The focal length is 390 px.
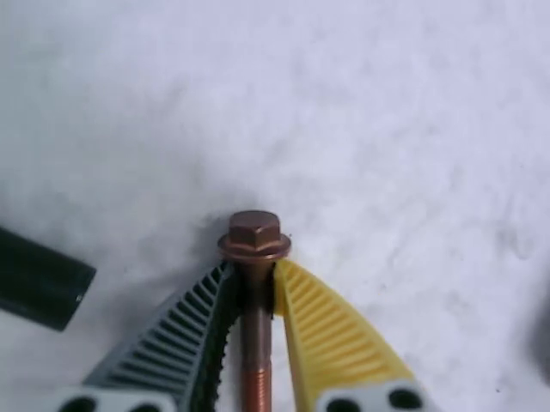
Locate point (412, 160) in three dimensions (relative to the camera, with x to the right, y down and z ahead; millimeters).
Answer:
(43, -12, 115)

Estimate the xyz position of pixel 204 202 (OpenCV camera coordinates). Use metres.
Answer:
(-0.017, 0.000, 0.106)

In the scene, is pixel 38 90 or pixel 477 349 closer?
pixel 38 90

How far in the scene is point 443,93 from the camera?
11.1cm

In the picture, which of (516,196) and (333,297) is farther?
(516,196)

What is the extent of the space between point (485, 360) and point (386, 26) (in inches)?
4.67

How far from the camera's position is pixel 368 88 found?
0.350 ft

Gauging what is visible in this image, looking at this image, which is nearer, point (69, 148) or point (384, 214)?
point (69, 148)

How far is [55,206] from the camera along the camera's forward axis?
0.099 metres

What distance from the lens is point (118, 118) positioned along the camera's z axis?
97 millimetres

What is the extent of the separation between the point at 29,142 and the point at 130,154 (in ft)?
0.075

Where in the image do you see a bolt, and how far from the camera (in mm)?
[253, 318], 112 mm

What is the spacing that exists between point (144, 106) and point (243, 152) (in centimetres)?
2.7

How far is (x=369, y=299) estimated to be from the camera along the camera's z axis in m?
0.123

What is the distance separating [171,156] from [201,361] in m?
0.050

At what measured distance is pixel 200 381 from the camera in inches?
3.08

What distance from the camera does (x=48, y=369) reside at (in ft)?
0.354

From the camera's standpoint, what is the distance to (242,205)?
0.355 ft
